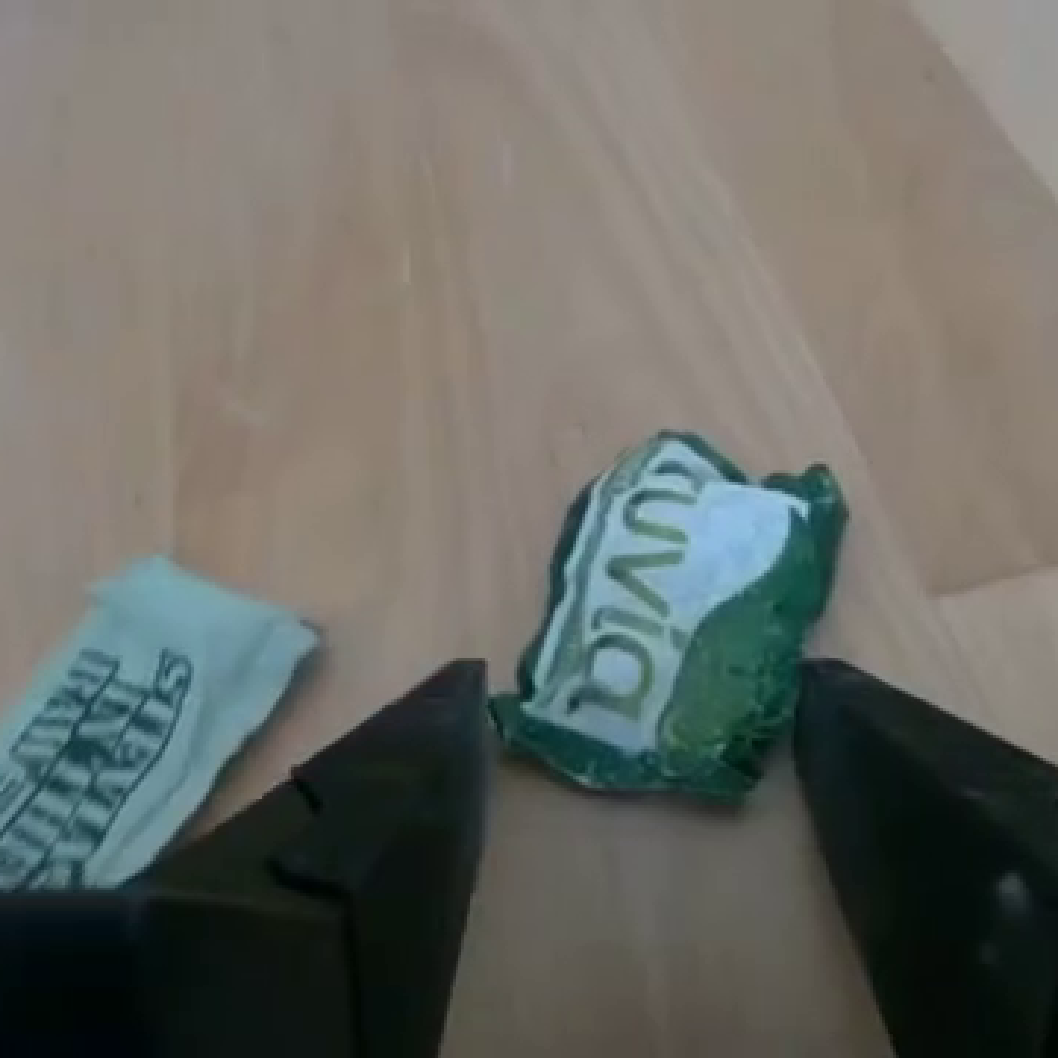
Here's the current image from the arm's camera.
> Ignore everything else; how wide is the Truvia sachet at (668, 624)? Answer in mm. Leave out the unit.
31
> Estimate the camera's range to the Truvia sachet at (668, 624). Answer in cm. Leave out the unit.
11.2
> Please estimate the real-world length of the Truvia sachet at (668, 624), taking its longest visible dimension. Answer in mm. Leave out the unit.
44
